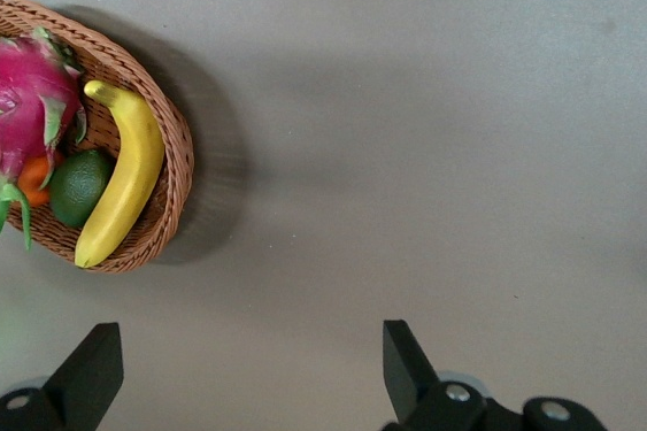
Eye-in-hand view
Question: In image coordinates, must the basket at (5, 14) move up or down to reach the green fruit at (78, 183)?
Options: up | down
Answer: down

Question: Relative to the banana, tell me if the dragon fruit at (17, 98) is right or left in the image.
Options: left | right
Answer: left

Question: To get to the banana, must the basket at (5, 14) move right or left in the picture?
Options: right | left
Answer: right

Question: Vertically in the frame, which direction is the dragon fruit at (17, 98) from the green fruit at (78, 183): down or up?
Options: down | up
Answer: up

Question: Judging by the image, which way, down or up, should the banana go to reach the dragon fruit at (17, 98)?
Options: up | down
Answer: up

